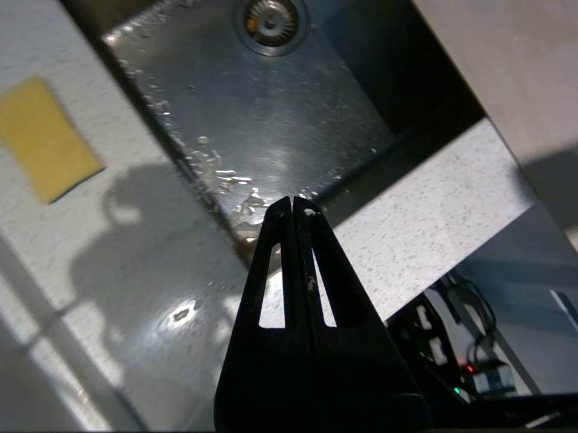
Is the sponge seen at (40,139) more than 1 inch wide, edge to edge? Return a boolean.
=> True
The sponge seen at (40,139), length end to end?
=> About 4.0 inches, I think.
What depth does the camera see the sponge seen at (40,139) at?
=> About 13.4 inches.
